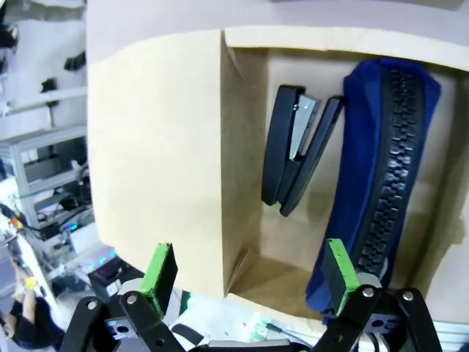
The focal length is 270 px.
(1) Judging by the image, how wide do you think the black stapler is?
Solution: About 5.3cm.
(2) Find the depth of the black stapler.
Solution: The depth is 24.4cm.
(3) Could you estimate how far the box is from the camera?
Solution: Approximately 20.2cm.
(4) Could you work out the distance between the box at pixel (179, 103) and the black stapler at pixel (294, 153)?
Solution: About 11.3cm.
